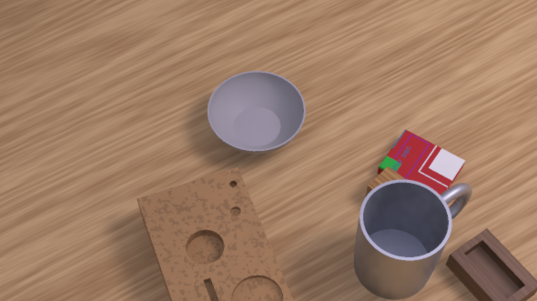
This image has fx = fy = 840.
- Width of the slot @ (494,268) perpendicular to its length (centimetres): 2.1
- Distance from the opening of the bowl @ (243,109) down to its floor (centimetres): 2.6
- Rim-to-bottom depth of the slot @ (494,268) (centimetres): 1.1
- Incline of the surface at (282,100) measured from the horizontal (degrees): 44
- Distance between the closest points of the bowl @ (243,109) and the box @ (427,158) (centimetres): 7.7
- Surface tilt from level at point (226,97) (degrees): 51
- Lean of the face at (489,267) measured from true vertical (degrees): 90
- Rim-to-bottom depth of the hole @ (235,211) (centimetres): 0.4
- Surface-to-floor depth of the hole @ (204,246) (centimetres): 1.0
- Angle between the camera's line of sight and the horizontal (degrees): 57
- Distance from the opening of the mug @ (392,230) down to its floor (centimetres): 7.6
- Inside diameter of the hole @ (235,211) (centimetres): 0.9
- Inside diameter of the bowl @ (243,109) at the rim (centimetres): 8.6
